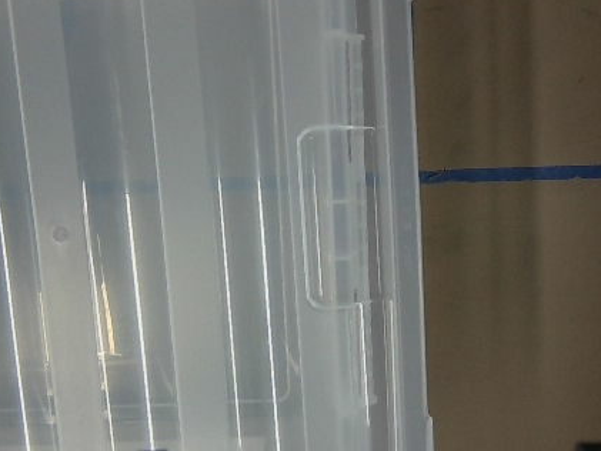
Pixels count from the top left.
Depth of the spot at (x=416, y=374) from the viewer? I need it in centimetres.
About 35.6 cm.
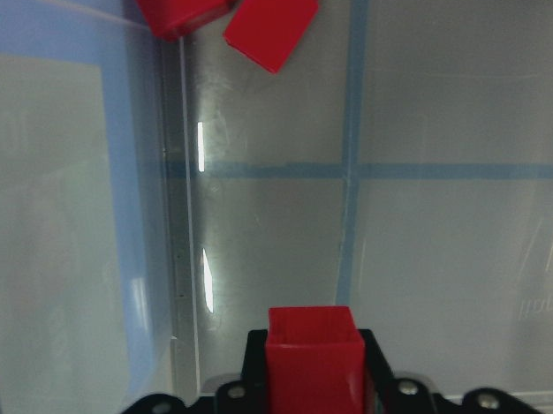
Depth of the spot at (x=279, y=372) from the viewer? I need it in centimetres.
About 12.5 cm.
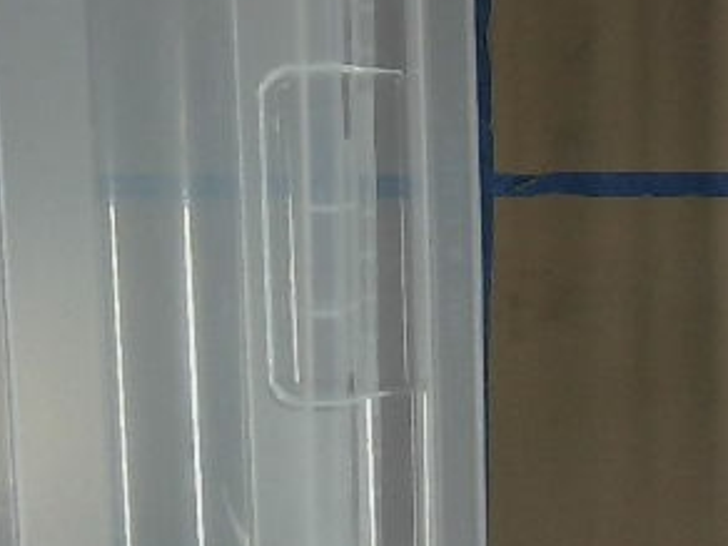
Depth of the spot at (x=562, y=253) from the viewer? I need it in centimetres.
About 47.4 cm.
